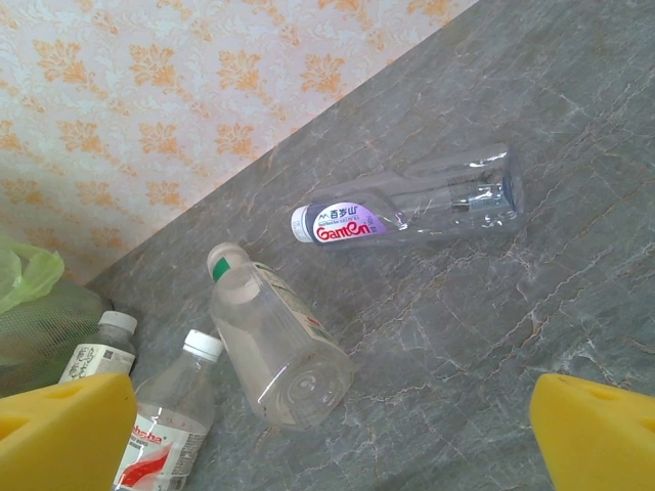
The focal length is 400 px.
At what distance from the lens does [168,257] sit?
54.9 centimetres

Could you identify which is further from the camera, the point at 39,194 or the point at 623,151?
the point at 39,194

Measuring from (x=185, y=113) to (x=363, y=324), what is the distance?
351 millimetres

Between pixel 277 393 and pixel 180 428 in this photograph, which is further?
pixel 180 428

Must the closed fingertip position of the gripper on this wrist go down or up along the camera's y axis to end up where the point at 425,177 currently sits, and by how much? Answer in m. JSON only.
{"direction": "up", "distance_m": 0.078}

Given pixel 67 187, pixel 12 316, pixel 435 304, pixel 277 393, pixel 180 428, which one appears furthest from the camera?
pixel 67 187

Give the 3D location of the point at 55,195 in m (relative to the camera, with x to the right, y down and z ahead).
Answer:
(-0.388, -0.065, 0.558)

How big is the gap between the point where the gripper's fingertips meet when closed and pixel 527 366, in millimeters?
170

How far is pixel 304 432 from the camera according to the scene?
284mm

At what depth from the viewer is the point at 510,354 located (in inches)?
9.00

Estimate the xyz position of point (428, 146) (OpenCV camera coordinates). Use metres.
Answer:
(0.085, -0.084, 0.352)

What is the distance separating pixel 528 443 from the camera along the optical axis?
0.664 ft

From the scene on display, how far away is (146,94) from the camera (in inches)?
18.24

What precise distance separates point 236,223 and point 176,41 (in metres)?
0.207

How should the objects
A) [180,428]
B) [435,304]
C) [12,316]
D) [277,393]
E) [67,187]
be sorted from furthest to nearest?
[67,187] > [12,316] > [180,428] > [435,304] > [277,393]

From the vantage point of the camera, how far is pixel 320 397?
0.257 metres

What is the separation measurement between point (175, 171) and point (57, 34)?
0.636 feet

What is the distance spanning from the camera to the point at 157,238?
23.59 inches

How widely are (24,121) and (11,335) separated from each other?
0.250m

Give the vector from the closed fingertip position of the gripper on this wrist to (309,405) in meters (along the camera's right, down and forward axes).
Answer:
(-0.014, 0.069, 0.161)

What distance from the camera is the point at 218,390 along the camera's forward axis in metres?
0.360

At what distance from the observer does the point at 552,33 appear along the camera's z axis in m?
0.332

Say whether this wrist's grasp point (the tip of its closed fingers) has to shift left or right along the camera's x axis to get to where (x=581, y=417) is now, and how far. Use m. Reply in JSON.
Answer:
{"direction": "right", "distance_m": 0.048}

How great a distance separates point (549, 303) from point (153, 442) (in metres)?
0.288

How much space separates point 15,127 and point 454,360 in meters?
0.554

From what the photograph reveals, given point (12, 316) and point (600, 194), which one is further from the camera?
point (12, 316)

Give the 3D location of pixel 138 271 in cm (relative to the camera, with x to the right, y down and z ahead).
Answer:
(-28.2, 4.3, 58.3)
